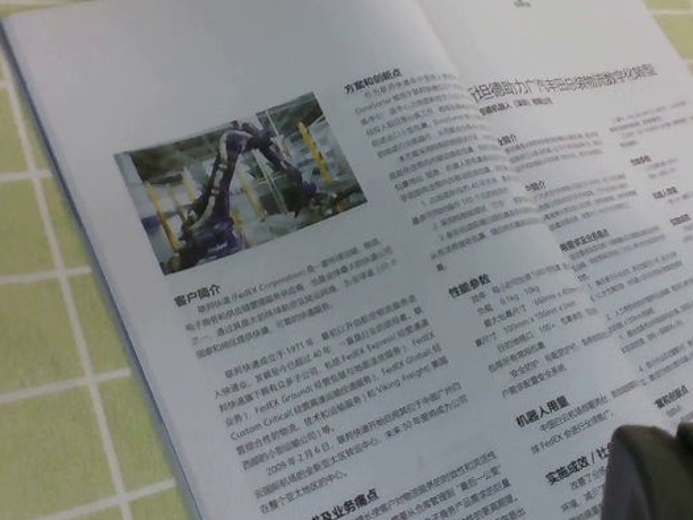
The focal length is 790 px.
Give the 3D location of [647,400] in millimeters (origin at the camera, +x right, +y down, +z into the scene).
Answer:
(129, 60, 338)

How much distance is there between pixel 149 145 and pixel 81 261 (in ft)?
0.191

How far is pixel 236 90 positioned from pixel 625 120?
0.230 meters

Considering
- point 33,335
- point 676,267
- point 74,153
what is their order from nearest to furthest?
1. point 33,335
2. point 74,153
3. point 676,267

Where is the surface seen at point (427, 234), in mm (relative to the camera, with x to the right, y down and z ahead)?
(32, -10, 318)

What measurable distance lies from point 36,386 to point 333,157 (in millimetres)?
143

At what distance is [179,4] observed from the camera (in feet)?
1.207

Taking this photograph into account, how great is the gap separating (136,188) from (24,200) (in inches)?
1.56

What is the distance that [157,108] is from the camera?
1.083ft

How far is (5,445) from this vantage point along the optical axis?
0.810ft

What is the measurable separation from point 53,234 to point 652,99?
0.347 metres

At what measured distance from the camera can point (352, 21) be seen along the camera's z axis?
14.59 inches

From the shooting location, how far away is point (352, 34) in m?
0.365

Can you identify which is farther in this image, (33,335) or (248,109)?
(248,109)

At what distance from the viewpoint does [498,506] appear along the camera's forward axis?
0.926ft

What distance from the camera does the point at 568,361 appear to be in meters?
0.322

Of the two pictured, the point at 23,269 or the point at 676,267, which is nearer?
the point at 23,269

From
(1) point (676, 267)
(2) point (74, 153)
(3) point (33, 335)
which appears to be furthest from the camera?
(1) point (676, 267)

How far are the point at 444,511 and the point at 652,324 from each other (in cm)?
15.8

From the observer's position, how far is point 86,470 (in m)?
0.251

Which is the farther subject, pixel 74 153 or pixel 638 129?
pixel 638 129

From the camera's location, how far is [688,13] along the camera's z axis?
535mm

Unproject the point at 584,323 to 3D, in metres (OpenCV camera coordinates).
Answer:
(0.101, 0.027, 0.337)
